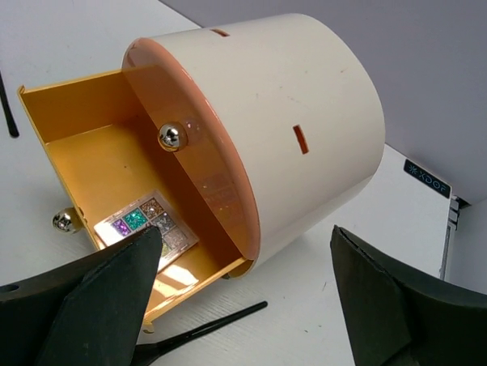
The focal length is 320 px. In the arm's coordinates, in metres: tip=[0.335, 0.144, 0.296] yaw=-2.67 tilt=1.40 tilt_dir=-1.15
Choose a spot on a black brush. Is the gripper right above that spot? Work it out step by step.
Black brush: at (202, 328)
Where the gripper would land: (207, 287)
Error right in the image ≈ 0.022 m
Error up in the image ≈ -0.011 m
Image right, in the arm's axes = (cos(yaw), sin(yaw)) = (cos(-2.67), sin(-2.67)) = (-0.891, -0.454)
Image up, in the arm's axes = (-sin(yaw), cos(yaw)) = (0.454, -0.891)
Move = error right × image right + error up × image up = 0.022 × (-0.891, -0.454) + (-0.011) × (0.454, -0.891) = (-0.025, 0.000) m
Target = tip + move = (0.335, 0.144) + (-0.025, 0.000) = (0.310, 0.144) m
Length of the move = √((-0.025)² + 0.000²) = 0.025 m
Lined up (within 0.02 m)? 0.025 ≥ 0.02, so no
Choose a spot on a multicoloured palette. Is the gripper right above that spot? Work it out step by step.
Multicoloured palette: at (135, 219)
Where the gripper would land: (207, 287)
Error right in the image ≈ -0.069 m
Error up in the image ≈ 0.074 m
Image right, in the arm's axes = (cos(yaw), sin(yaw)) = (cos(-2.67), sin(-2.67)) = (-0.891, -0.454)
Image up, in the arm's axes = (-sin(yaw), cos(yaw)) = (0.454, -0.891)
Move = error right × image right + error up × image up = -0.069 × (-0.891, -0.454) + 0.074 × (0.454, -0.891) = (0.095, -0.035) m
Target = tip + move = (0.335, 0.144) + (0.095, -0.035) = (0.430, 0.109) m
Length of the move = √(0.095² + (-0.035)²) = 0.101 m
Lined up (within 0.02 m)? 0.101 ≥ 0.02, so no
